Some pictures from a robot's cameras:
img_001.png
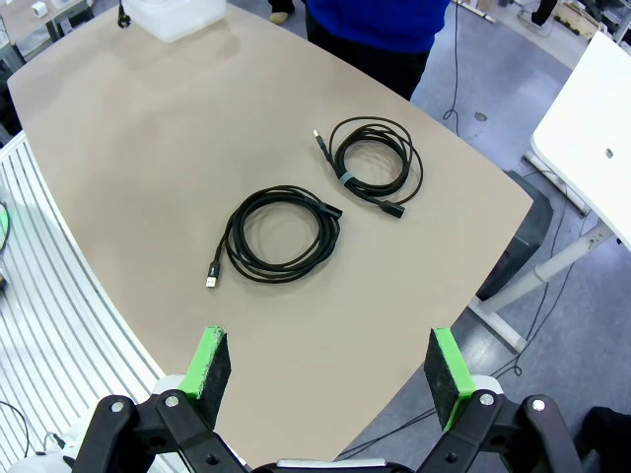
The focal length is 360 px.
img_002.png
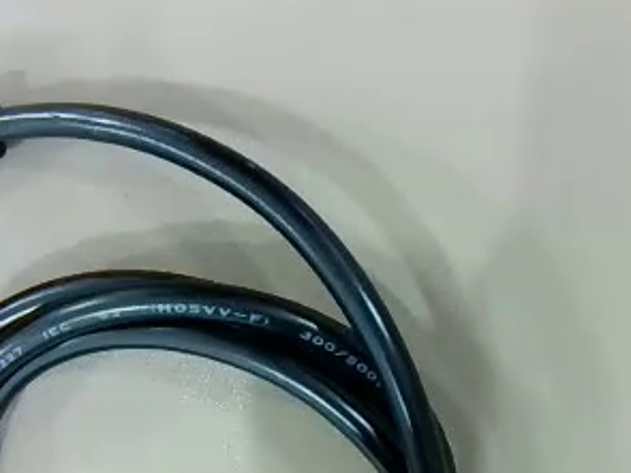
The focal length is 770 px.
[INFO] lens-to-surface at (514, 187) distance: 5.4 inches
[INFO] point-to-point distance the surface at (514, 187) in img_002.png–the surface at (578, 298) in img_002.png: 1.0 inches
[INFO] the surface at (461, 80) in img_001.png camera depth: 80.9 inches
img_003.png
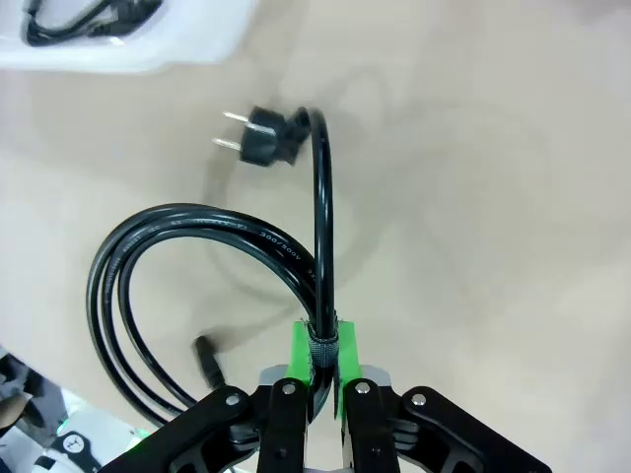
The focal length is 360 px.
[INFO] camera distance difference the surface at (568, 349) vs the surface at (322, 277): 4.6 inches
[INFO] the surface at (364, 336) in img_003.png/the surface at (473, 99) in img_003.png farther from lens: the surface at (364, 336) in img_003.png
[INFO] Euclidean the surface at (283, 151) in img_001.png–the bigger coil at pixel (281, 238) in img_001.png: 6.0 inches
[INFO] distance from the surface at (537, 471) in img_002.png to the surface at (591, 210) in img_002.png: 2.1 inches
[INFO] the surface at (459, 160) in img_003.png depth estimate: 8.7 inches
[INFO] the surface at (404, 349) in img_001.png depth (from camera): 17.0 inches
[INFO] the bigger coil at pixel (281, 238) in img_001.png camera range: 19.2 inches
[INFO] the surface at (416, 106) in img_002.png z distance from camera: 5.4 inches
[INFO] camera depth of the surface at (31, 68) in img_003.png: 9.1 inches
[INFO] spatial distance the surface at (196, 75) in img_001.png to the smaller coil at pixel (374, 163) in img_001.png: 15.7 inches
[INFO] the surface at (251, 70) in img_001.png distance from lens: 25.0 inches
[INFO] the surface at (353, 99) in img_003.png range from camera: 8.6 inches
